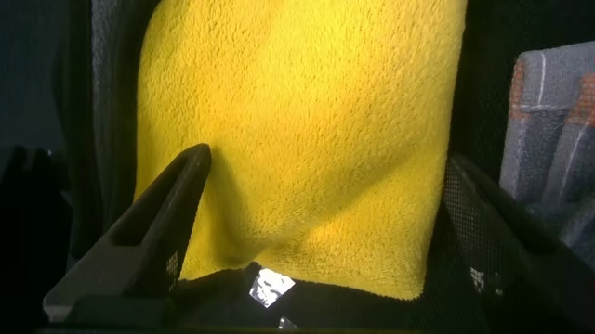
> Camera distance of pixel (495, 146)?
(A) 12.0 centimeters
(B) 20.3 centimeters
A
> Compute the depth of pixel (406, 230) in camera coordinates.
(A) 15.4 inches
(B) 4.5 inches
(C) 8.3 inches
B
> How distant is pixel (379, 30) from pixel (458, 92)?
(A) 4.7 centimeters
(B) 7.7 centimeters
A
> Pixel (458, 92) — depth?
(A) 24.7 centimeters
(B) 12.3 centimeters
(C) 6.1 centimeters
B
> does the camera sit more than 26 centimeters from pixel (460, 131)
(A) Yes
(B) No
B
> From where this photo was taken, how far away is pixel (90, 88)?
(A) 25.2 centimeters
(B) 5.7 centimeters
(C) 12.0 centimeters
C
